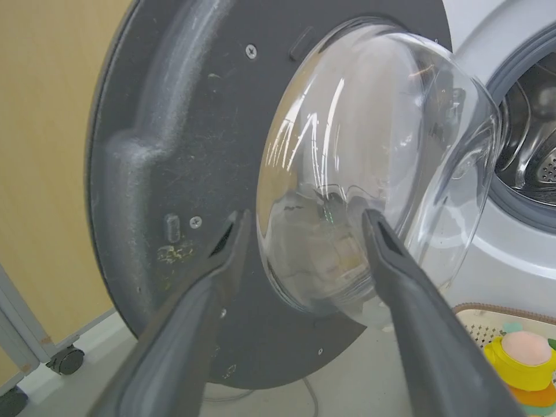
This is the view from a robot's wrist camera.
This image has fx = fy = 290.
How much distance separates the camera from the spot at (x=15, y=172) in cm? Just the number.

56.7

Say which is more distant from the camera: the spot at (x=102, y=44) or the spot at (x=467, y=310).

spot at (x=102, y=44)

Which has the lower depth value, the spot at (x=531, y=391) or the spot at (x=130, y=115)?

spot at (x=130, y=115)

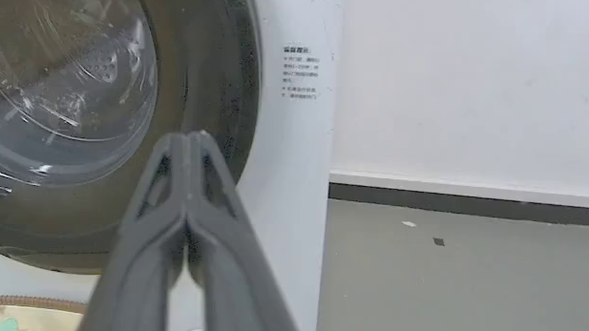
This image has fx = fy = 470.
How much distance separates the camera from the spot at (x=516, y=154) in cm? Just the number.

99.5

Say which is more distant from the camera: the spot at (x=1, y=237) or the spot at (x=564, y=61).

spot at (x=564, y=61)

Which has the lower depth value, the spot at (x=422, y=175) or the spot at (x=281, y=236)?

spot at (x=281, y=236)

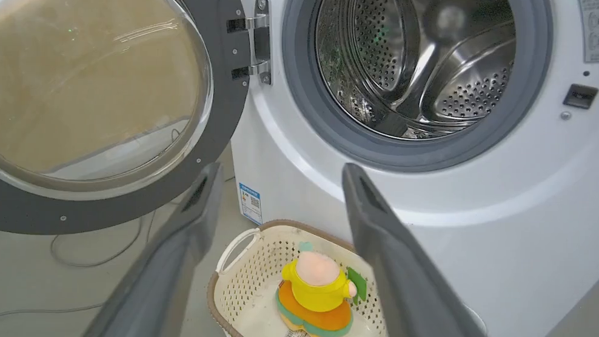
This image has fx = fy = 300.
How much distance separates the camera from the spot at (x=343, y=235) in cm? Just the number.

57.6

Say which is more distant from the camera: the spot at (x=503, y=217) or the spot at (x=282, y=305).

spot at (x=282, y=305)

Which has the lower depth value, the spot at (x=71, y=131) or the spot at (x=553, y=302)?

spot at (x=71, y=131)

